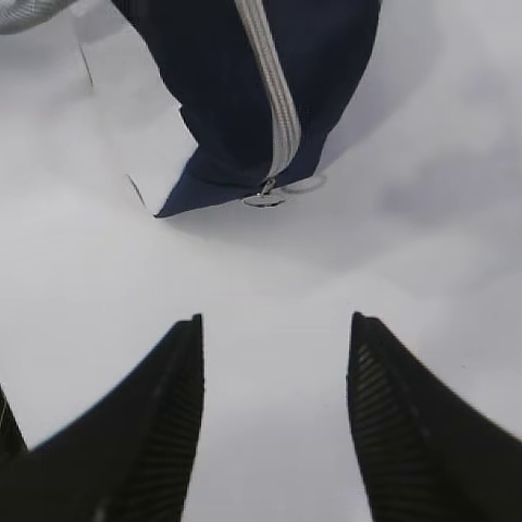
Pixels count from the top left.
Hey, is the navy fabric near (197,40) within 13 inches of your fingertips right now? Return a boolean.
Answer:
True
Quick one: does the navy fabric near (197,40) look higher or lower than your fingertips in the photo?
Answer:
Higher
